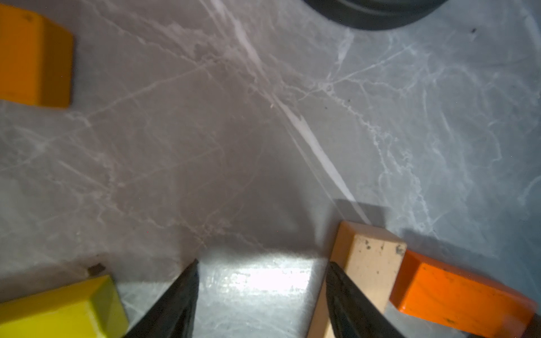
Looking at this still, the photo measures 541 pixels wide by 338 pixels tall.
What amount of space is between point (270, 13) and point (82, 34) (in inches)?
3.01

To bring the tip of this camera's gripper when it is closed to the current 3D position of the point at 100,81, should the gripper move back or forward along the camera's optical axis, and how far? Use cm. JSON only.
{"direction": "back", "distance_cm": 1.7}

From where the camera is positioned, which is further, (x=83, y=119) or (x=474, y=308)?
(x=474, y=308)

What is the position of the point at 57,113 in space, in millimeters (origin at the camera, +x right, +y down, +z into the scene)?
(-86, -21, 78)

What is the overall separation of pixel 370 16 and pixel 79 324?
175 millimetres

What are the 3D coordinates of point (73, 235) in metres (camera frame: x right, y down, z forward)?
(-0.088, 0.030, 0.087)

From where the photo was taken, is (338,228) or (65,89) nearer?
(65,89)

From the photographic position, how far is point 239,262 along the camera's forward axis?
0.099 m

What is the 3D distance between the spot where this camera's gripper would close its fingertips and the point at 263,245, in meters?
0.012

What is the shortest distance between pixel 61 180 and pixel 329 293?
0.133 meters

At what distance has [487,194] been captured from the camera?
0.111 meters

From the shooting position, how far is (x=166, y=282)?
96 millimetres

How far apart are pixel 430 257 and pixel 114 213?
174 mm

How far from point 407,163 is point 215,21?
4.51 inches

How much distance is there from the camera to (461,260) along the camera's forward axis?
116 mm

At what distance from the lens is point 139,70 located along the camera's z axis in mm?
80

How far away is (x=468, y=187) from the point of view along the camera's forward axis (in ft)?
0.356

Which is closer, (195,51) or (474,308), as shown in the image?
(195,51)

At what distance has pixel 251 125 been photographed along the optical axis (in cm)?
8.9

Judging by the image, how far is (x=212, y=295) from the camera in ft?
0.328

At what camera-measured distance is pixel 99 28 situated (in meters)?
0.076

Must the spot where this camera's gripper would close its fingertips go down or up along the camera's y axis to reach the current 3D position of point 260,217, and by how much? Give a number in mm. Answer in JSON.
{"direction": "up", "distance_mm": 26}

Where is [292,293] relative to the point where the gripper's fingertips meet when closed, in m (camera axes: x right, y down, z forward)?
(0.016, 0.016, 0.010)

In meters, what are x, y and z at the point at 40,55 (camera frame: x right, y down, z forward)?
(-0.076, -0.035, 0.064)

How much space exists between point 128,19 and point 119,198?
0.234 ft
